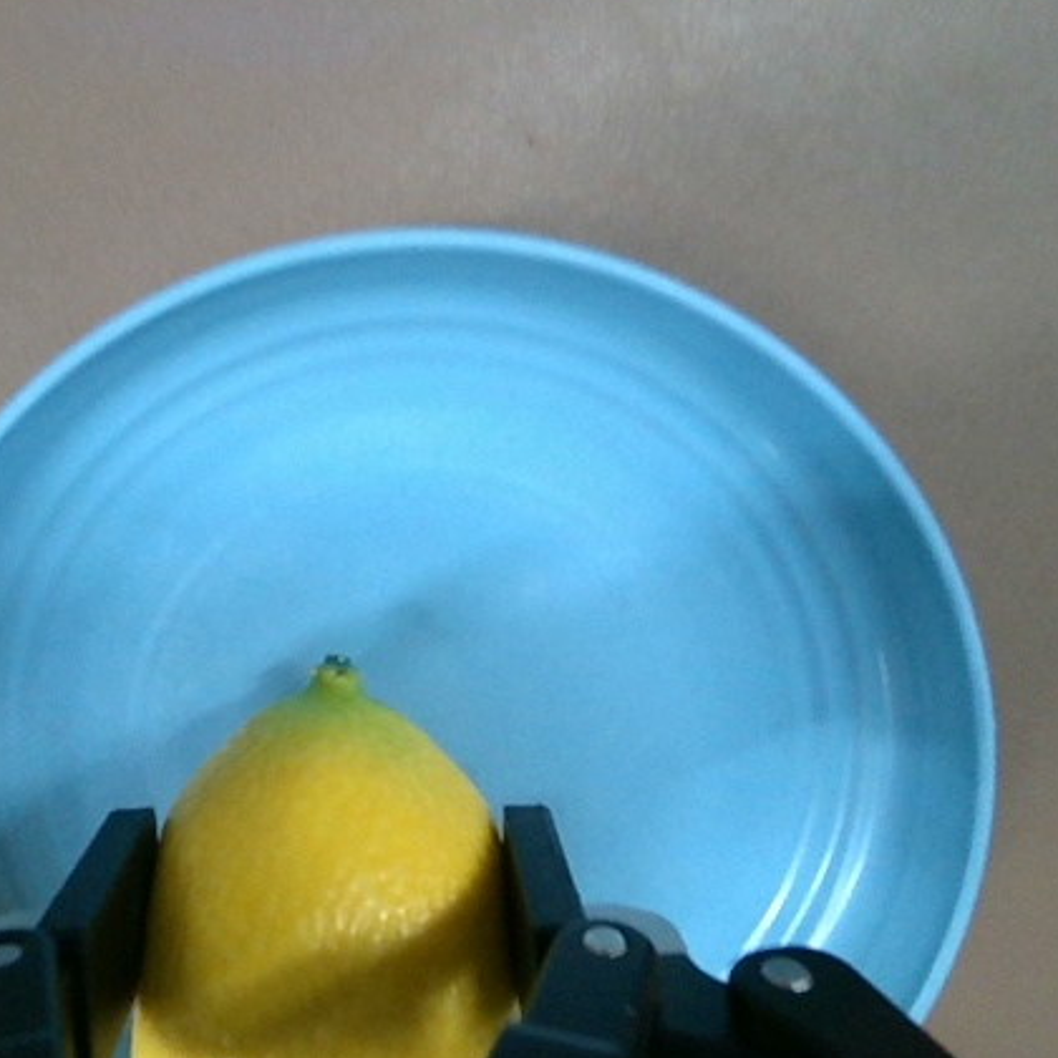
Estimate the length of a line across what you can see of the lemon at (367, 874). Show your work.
Physical size ≈ 4.8 cm
Opposite edges: (157, 874), (502, 874)
Size in pixels = 502 − 157 = 345 px
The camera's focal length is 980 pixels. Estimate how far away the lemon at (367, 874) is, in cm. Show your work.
Distance from the camera = focal length × physical size / size in pixels = 980 × 4.8 / 345 = 13.6 cm
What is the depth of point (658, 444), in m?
0.164
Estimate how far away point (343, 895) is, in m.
0.125
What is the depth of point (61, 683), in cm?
17.1
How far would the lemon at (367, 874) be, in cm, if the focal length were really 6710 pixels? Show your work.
Distance from the camera = focal length × physical size / size in pixels = 6710 × 4.8 / 345 = 93.4 cm
